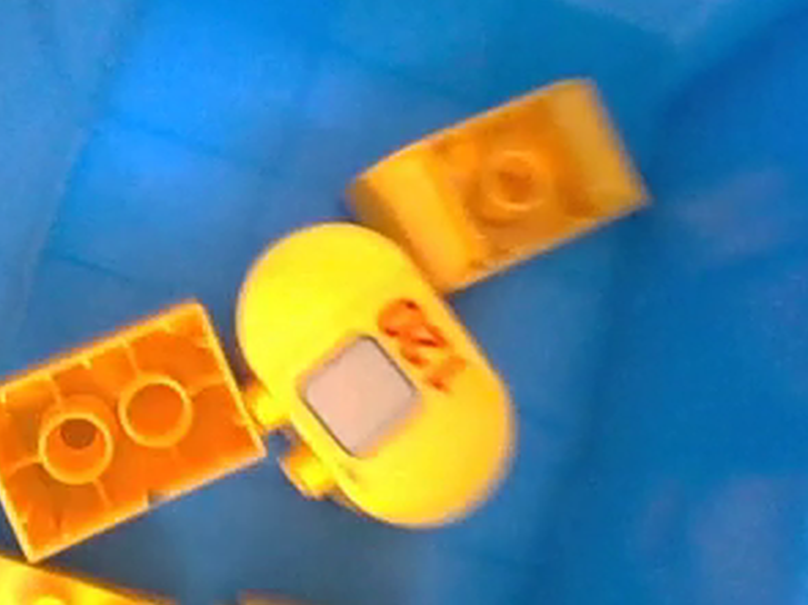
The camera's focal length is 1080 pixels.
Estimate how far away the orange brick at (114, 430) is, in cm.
20.3
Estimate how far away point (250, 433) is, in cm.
20.7
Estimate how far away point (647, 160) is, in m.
0.259
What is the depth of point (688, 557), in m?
0.179
